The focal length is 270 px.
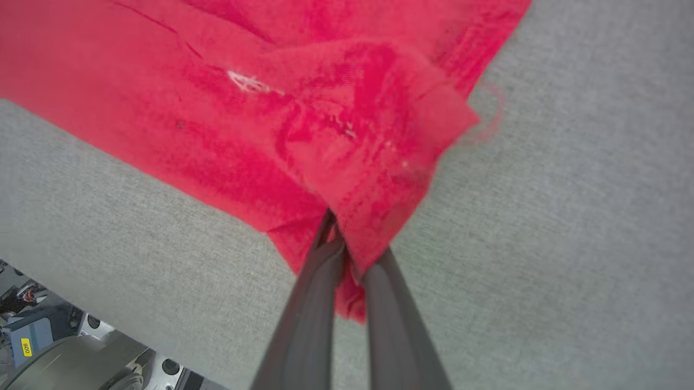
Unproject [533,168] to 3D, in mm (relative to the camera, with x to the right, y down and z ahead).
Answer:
(89, -11, 123)

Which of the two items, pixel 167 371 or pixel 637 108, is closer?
pixel 637 108

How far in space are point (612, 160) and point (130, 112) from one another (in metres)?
0.24

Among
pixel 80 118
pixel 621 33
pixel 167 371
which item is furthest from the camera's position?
pixel 167 371

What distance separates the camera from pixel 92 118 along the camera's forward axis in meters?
0.14

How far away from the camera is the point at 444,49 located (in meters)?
0.12

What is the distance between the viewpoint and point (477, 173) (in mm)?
125

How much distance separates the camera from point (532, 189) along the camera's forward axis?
12.4cm

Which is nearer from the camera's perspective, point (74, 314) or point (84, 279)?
point (84, 279)

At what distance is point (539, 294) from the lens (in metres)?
0.13

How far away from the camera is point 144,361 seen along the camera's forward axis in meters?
0.36

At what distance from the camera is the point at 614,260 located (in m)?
0.12

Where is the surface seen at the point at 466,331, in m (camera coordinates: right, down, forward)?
(0.063, 0.073, 0.135)

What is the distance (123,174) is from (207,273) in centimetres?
7.1

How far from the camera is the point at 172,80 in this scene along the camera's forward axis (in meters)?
0.13

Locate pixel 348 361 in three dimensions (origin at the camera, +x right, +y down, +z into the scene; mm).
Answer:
(2, 95, 144)

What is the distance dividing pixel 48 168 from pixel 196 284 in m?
0.11

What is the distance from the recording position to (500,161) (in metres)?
0.12

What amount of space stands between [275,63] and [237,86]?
0.02 meters

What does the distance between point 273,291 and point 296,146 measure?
3.08 inches

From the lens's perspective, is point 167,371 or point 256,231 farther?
point 167,371

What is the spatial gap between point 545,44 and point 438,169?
0.08m

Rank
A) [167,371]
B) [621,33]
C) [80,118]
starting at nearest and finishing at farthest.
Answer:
1. [621,33]
2. [80,118]
3. [167,371]
